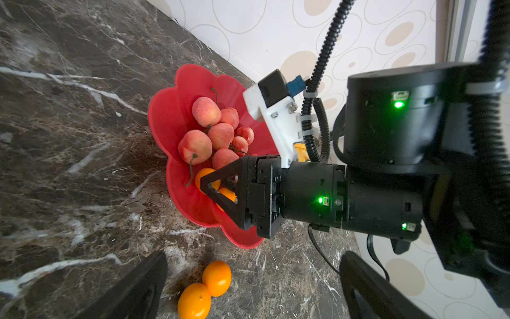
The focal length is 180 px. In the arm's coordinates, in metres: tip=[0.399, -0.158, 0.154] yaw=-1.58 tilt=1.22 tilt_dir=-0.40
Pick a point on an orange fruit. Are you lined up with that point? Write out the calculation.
Orange fruit: at (194, 305)
Spot straight below the gripper: (149, 272)
Error right in the image ≈ 0.038 m
Error up in the image ≈ -0.026 m
Image right, in the arm's axes = (cos(yaw), sin(yaw)) = (cos(-1.58), sin(-1.58)) = (-0.009, -1.000)
Image up, in the arm's axes = (-sin(yaw), cos(yaw)) = (1.000, -0.009)
Move = error right × image right + error up × image up = 0.038 × (-0.009, -1.000) + (-0.026) × (1.000, -0.009) = (-0.026, -0.038) m
Target = tip + move = (0.399, -0.158) + (-0.026, -0.038) = (0.373, -0.196) m
Length of the move = √((-0.026)² + (-0.038)²) = 0.046 m
Lined up (within 0.02 m)? 0.046 ≥ 0.02, so no
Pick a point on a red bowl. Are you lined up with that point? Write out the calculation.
Red bowl: at (170, 116)
Spot straight below the gripper: (149, 272)
Error right in the image ≈ -0.034 m, after correcting for the viewing angle (in raw pixels, the point is right of the landing spot)
Error up in the image ≈ 0.152 m
Image right, in the arm's axes = (cos(yaw), sin(yaw)) = (cos(-1.58), sin(-1.58)) = (-0.009, -1.000)
Image up, in the arm's axes = (-sin(yaw), cos(yaw)) = (1.000, -0.009)
Move = error right × image right + error up × image up = -0.034 × (-0.009, -1.000) + 0.152 × (1.000, -0.009) = (0.152, 0.033) m
Target = tip + move = (0.399, -0.158) + (0.152, 0.033) = (0.551, -0.125) m
Length of the move = √(0.152² + 0.033²) = 0.156 m
Lined up (within 0.02 m)? 0.156 ≥ 0.02, so no
